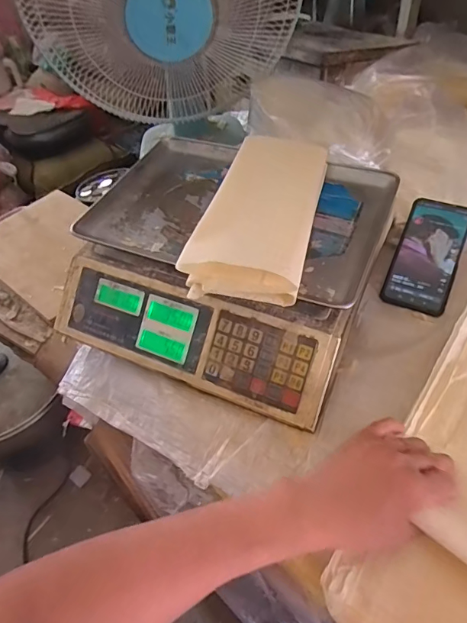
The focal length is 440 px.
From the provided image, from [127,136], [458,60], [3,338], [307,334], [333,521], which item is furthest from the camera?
[127,136]

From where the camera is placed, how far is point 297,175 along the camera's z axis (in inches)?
18.84

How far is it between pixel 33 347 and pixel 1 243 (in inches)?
9.81

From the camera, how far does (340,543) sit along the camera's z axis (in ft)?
0.98

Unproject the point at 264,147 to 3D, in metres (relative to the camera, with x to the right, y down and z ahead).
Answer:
(0.037, -0.198, 0.529)

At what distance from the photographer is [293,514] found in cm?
30.3

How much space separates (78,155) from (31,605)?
1.73 metres

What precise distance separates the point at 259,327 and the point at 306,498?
181 mm

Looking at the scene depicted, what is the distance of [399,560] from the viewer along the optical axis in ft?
1.10

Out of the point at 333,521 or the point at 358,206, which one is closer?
the point at 333,521

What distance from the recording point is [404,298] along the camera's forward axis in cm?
54.2

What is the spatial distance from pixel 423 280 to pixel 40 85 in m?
1.82

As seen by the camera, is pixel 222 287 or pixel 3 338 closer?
pixel 222 287

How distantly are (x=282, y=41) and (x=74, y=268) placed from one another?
532 mm

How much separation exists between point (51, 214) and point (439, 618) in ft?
2.71

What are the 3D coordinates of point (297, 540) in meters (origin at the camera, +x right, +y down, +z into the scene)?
(0.044, 0.155, 0.297)

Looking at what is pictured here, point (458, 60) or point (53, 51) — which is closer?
point (53, 51)

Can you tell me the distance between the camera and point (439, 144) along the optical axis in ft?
1.99

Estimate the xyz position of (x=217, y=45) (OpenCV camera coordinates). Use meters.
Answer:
(-0.026, -0.418, 0.688)

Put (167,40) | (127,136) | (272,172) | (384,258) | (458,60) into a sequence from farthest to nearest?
(127,136), (458,60), (167,40), (384,258), (272,172)

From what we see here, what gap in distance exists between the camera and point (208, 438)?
1.439ft

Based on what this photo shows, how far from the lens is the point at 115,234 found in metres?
0.51

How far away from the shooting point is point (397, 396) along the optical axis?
45.2 centimetres
